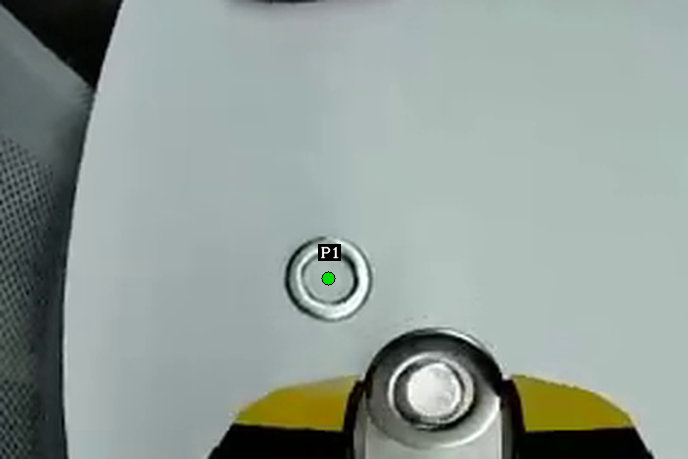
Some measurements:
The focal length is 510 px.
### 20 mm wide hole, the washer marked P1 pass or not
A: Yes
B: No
B

